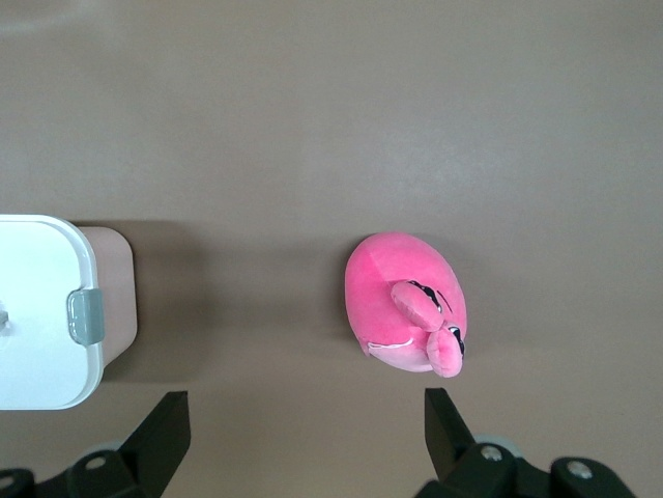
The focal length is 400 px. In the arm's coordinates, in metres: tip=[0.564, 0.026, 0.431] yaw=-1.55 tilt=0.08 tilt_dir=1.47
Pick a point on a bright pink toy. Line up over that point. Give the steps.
Bright pink toy: at (404, 295)
Spot straight below the gripper: (345, 265)
Error right in the picture: about 0.065 m
Error up in the picture: about -0.012 m
Picture right, in the arm's axes = (cos(yaw), sin(yaw)) = (cos(-1.55), sin(-1.55)) = (0.021, -1.000)
Picture up, in the arm's axes = (-sin(yaw), cos(yaw)) = (1.000, 0.021)
Move = error right * picture right + error up * picture up = 0.065 * (0.021, -1.000) + (-0.012) * (1.000, 0.021) = (-0.011, -0.065) m
Target = tip + move = (0.564, 0.026) + (-0.011, -0.065) = (0.553, -0.039) m
Distance to move = sqrt((-0.011)^2 + (-0.065)^2) = 0.066 m
Already lined up (within 0.02 m)? 0.066 >= 0.02, so no
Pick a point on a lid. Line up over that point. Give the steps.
Lid: at (52, 311)
Spot straight below the gripper: (345, 265)
Error right in the picture: about -0.338 m
Error up in the picture: about -0.037 m
Picture right, in the arm's axes = (cos(yaw), sin(yaw)) = (cos(-1.55), sin(-1.55)) = (0.021, -1.000)
Picture up, in the arm's axes = (-sin(yaw), cos(yaw)) = (1.000, 0.021)
Move = error right * picture right + error up * picture up = -0.338 * (0.021, -1.000) + (-0.037) * (1.000, 0.021) = (-0.044, 0.337) m
Target = tip + move = (0.564, 0.026) + (-0.044, 0.337) = (0.520, 0.363) m
Distance to move = sqrt((-0.044)^2 + 0.337^2) = 0.340 m
Already lined up (within 0.02 m)? 0.340 >= 0.02, so no
